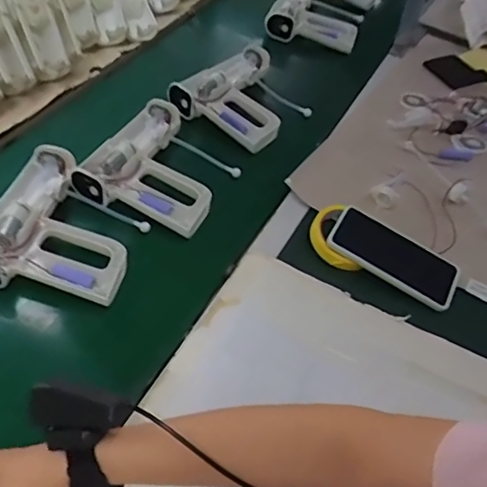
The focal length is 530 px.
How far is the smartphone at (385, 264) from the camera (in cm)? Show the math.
Edge pixels: (335, 223), (454, 293)
Actual span parallel to the image plane ≈ 17.5 cm
Apparent span = √((454 - 335)² + (293 - 223)²) = 138 px
Depth = focal length × actual span / apparent span = 530 × 17.5 / 138 = 67.2 cm
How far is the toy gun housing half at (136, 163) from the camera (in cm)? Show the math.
Edge pixels: (80, 196), (177, 109)
Actual span parallel to the image plane ≈ 18.9 cm
Apparent span = √((177 - 80)² + (196 - 109)²) = 130 px
Depth = focal length × actual span / apparent span = 530 × 18.9 / 130 = 77.1 cm
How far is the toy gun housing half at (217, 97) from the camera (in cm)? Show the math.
Edge pixels: (169, 101), (267, 52)
Actual span parallel to the image plane ≈ 19.1 cm
Apparent span = √((267 - 169)² + (101 - 52)²) = 110 px
Depth = focal length × actual span / apparent span = 530 × 19.1 / 110 = 92.0 cm
